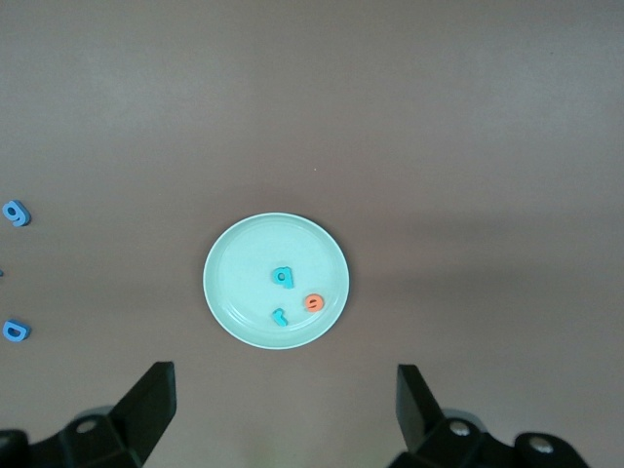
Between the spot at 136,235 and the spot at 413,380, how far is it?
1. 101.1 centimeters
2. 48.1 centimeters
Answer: 2
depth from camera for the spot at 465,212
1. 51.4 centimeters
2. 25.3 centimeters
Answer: 1
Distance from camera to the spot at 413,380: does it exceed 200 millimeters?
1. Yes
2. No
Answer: 2
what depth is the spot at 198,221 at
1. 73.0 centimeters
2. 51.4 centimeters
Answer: 2
